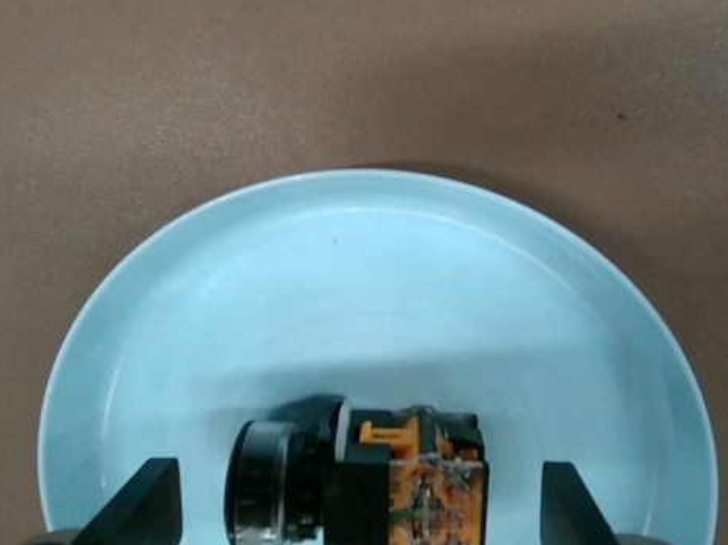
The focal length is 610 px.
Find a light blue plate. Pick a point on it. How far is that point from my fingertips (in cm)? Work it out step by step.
Where the fingertips would meet: at (360, 494), depth ≈ 16.4 cm
Light blue plate: at (391, 289), depth ≈ 16.7 cm
Ahead = object depth - fingertip depth = 16.7 - 16.4 = 0.3 cm
Right of the fingertips ≈ 0.8 cm
Down from the fingertips ≈ -5.5 cm
Total distance = √(ahead² + right² + down²) = √(0.3² + 0.8² + (-5.5)²) = 5.6 cm
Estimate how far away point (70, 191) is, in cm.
17.2
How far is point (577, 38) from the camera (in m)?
0.155
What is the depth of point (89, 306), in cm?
16.1
